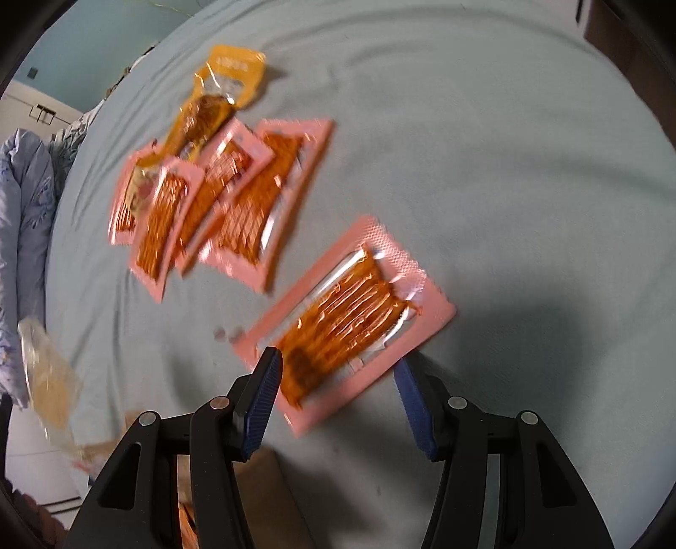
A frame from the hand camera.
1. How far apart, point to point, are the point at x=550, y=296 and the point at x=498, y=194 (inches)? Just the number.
2.4
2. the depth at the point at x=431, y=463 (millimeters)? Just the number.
111
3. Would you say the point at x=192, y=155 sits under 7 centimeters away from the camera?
No
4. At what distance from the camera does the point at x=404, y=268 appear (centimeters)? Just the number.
12.4
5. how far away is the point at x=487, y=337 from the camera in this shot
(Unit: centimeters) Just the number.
11.0
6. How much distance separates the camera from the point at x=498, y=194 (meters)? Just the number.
0.112
